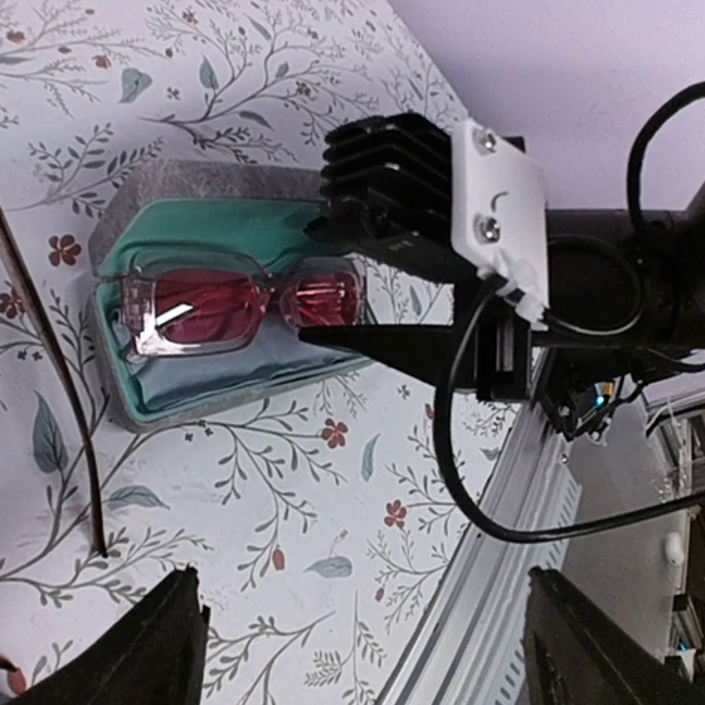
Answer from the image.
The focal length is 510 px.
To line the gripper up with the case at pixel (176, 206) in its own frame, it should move 0.064 m to the left and 0.059 m up.
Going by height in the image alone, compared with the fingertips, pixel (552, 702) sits lower.
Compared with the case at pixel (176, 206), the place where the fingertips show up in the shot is lower.
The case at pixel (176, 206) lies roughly 0.135 m from the fingertips.
